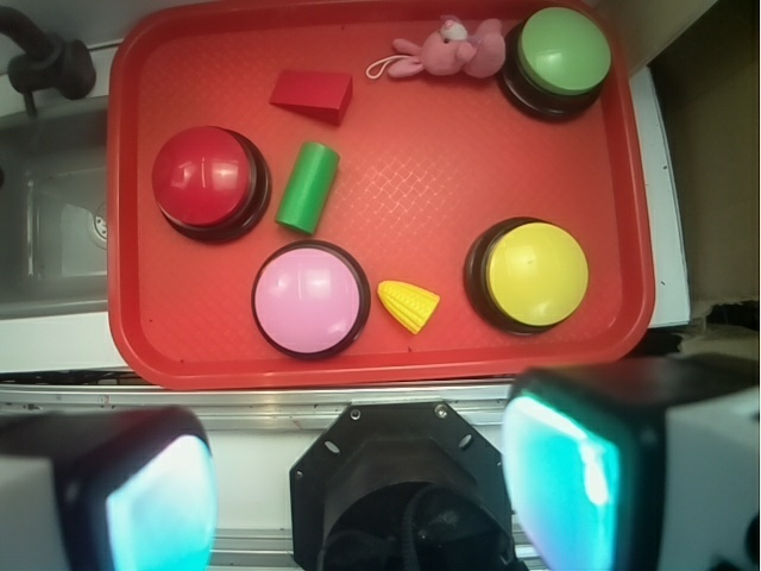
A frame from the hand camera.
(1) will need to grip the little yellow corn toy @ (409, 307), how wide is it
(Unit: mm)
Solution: 28 mm
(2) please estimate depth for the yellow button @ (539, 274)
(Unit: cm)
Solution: It's roughly 27.8 cm from the lens.
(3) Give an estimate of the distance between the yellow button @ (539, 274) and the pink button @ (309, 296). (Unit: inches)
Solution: That's roughly 6.5 in.
